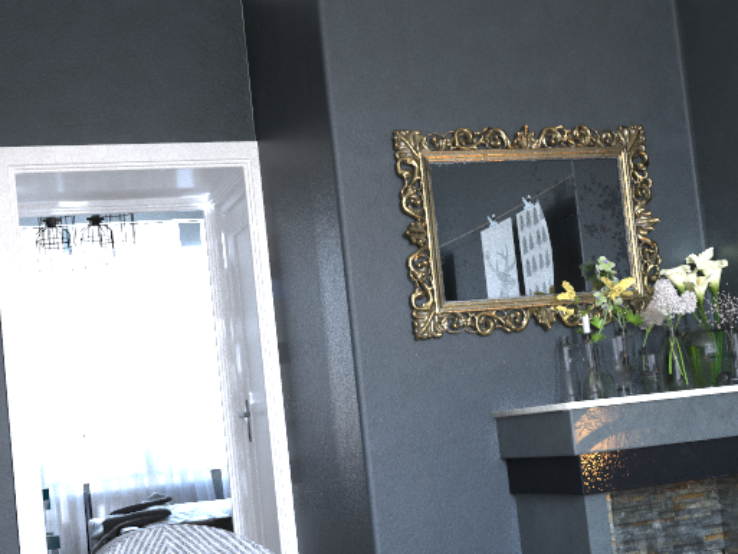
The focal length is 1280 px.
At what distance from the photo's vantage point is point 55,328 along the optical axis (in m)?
9.77

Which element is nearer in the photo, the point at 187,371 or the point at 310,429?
the point at 310,429

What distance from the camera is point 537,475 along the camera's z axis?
14.4 ft

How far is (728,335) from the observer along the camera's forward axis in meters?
4.55

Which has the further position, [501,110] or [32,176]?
[32,176]

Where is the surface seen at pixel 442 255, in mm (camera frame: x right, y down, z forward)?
(269, -78, 4668)

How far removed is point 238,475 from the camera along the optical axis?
6.40 m

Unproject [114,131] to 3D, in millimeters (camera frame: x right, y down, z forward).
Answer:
(-1089, -620, 5544)

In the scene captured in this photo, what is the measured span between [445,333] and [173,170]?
1844 millimetres

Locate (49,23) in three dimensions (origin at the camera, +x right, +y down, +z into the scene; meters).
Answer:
(-1.36, -1.07, 5.53)

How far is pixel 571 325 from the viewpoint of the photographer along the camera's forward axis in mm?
4772

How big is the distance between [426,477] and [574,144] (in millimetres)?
1397

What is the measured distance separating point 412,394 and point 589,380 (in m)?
0.64

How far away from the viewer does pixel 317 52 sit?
15.5 ft

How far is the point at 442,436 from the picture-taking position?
4585 millimetres

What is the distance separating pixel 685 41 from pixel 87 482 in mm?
6286

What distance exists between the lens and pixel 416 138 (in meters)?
4.70

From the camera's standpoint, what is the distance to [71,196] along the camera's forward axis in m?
6.23

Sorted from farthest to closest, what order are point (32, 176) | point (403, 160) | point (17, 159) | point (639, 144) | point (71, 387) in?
point (71, 387) > point (32, 176) > point (17, 159) > point (639, 144) > point (403, 160)

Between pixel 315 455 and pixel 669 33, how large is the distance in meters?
2.21

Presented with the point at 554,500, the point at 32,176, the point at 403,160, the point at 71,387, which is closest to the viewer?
the point at 554,500

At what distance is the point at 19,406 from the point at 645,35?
2.93 metres

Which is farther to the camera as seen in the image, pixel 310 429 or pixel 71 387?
pixel 71 387
